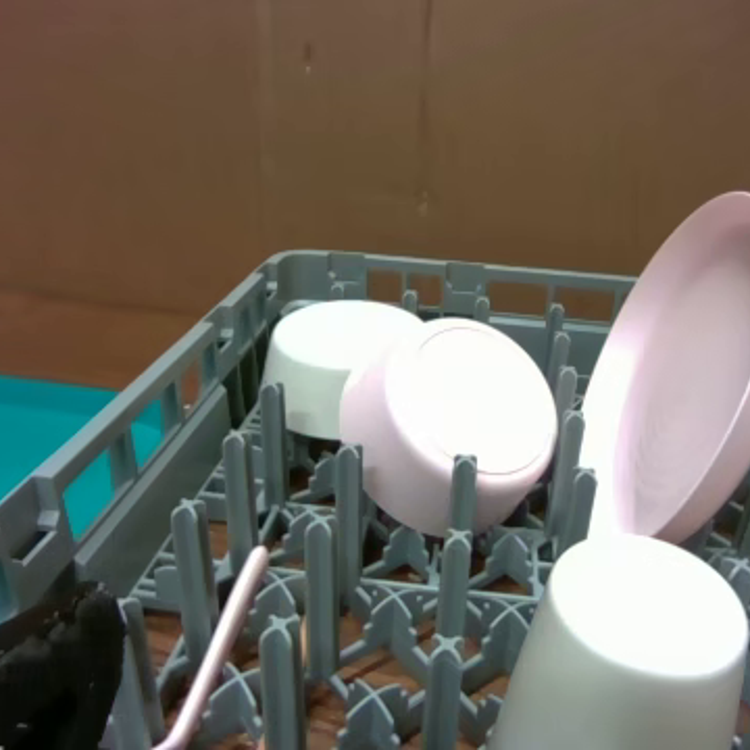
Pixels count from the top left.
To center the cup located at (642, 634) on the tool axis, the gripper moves 6 cm to the right and 7 cm down.
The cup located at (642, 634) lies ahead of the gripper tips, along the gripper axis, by 7 cm.
